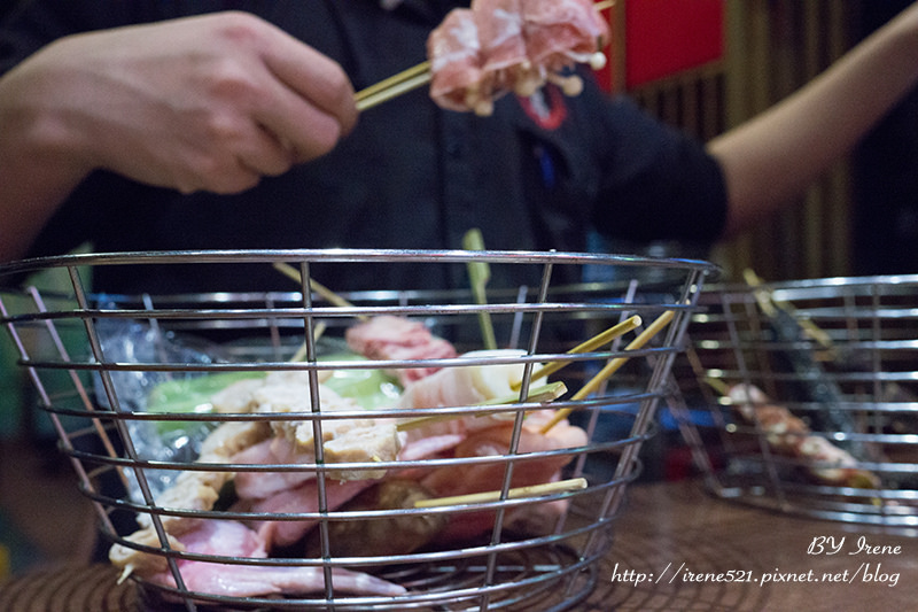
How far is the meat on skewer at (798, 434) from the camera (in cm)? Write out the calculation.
Opposite edges: (731, 386), (873, 488)
True span ≈ 15.0 cm
Span in the image = √((873 - 731)² + (488 - 386)²) = 175 px
Focal length ≈ 660 px
Depth = focal length × true span / span in the image = 660 × 15.0 / 175 = 56.6 cm
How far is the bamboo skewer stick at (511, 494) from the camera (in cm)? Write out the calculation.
Opposite edges: (417, 508), (587, 483)
True span ≈ 8.0 cm
Span in the image = √((587 - 417)² + (508 - 483)²) = 172 px
Depth = focal length × true span / span in the image = 660 × 8.0 / 172 = 30.7 cm
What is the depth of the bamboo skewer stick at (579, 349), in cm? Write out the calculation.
Opposite edges: (512, 388), (641, 318)
True span ≈ 6.6 cm
Span in the image = √((641 - 512)² + (388 - 318)²) = 147 px
Depth = focal length × true span / span in the image = 660 × 6.6 / 147 = 29.6 cm
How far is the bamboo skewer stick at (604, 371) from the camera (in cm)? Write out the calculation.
Opposite edges: (541, 432), (673, 310)
True span ≈ 8.9 cm
Span in the image = √((673 - 541)² + (432 - 310)²) = 180 px
Depth = focal length × true span / span in the image = 660 × 8.9 / 180 = 32.6 cm
